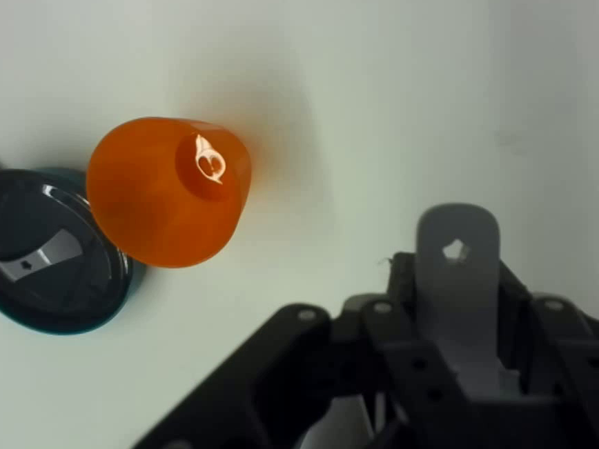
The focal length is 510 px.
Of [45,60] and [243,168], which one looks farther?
[45,60]

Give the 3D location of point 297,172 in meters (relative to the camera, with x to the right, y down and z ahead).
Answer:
(-0.001, -0.034, 0.331)

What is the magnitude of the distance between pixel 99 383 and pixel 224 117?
23.2 cm

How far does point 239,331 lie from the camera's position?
373mm

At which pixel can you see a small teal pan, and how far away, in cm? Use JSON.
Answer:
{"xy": [44, 253], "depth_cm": 32.4}

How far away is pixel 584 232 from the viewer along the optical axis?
0.308 meters

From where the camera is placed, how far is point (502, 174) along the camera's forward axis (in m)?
0.307

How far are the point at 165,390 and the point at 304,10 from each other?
29.1 cm

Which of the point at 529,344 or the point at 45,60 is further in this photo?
the point at 45,60

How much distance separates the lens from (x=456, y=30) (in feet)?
0.944

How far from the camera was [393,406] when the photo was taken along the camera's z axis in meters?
0.092

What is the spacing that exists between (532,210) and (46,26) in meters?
0.325

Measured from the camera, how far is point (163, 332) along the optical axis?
1.260ft

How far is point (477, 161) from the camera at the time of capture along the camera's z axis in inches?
12.12

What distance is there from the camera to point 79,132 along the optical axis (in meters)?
0.348

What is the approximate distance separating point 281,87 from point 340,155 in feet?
0.183

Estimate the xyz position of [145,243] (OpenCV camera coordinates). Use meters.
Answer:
(-0.083, 0.010, 0.285)
